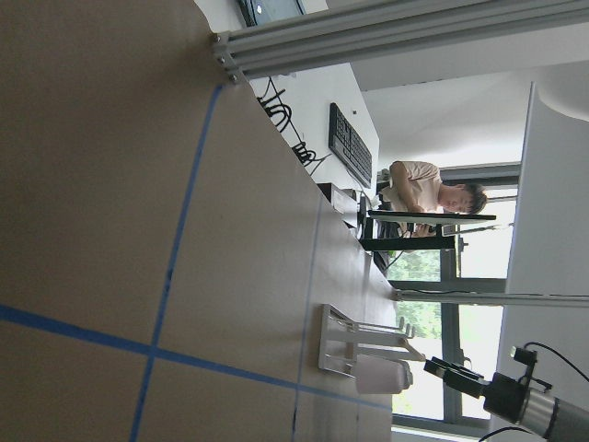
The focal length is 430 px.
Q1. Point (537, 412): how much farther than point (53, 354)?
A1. 0.35 metres.

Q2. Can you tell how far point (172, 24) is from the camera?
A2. 0.50 metres.

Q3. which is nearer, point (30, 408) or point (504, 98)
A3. Point (30, 408).

